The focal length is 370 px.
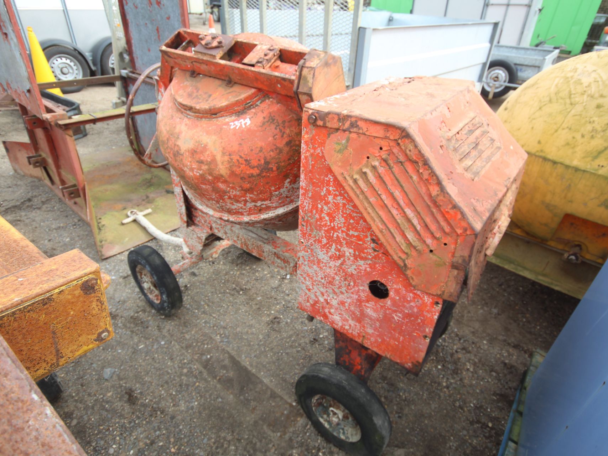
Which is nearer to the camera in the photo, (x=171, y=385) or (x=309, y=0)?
(x=171, y=385)

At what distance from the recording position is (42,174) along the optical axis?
3.88 metres

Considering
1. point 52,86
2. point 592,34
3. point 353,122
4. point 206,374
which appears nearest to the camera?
point 353,122

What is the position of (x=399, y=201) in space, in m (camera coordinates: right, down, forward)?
(0.31, -0.09, 1.21)

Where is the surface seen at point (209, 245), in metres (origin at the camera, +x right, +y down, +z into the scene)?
(-0.65, 0.12, 2.56)

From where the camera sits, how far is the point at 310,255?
1.58 metres

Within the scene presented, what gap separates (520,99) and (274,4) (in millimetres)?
3327

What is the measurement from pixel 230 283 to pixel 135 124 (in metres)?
2.66

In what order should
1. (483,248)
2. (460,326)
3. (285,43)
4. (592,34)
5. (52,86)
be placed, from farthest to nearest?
(592,34) → (52,86) → (460,326) → (285,43) → (483,248)

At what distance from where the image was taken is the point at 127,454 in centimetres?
184

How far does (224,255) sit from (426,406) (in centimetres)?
196

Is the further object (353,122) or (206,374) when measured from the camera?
(206,374)

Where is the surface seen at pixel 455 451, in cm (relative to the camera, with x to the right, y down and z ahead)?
(78, 115, 190)

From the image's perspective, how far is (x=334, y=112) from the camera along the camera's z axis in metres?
1.22

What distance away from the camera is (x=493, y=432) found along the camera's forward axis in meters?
2.00

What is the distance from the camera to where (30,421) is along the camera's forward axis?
0.66 metres

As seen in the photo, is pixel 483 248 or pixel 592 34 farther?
pixel 592 34

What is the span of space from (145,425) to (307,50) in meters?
2.04

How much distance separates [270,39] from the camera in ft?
6.00

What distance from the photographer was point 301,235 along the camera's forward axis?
5.15 ft

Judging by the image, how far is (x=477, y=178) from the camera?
1.30 metres

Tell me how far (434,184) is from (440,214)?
0.33 ft

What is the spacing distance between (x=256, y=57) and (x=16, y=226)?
322 centimetres
